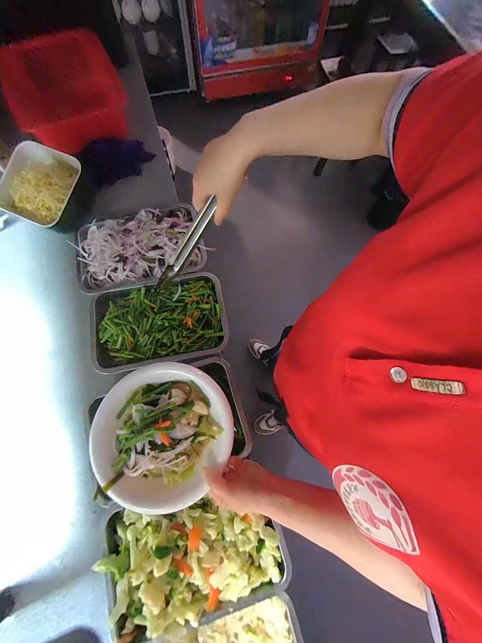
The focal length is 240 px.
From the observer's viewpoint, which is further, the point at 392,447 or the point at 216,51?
the point at 216,51

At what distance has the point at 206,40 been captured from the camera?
136.3cm

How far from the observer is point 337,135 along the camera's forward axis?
1.032 feet

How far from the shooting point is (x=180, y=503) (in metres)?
0.367

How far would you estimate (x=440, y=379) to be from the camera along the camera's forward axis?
0.151 m

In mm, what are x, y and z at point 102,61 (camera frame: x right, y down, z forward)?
(-395, -740, 693)

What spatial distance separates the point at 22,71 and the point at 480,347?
3.680 ft

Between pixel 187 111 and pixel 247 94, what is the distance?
0.427m

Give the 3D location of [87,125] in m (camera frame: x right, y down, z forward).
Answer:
(-0.499, -0.634, 0.788)

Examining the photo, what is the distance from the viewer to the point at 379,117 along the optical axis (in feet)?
0.971

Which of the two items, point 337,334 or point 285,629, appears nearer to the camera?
point 337,334

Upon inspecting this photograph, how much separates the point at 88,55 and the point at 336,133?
2.684 ft

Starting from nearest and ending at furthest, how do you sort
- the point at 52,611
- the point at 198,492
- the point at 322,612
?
the point at 198,492
the point at 52,611
the point at 322,612

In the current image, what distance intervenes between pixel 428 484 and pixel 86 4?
1.945 metres

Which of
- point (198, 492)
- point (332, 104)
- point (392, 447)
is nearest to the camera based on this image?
point (392, 447)

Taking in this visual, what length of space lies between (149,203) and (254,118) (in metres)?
0.532

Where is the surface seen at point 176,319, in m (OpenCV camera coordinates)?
(-0.149, -0.005, 0.556)

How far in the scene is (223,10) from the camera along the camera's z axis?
1.278 metres

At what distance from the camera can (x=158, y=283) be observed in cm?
58.5

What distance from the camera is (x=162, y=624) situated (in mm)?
378

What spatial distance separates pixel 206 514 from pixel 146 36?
2202 millimetres

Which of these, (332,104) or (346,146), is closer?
(332,104)

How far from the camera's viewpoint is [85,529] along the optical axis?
1.494 feet
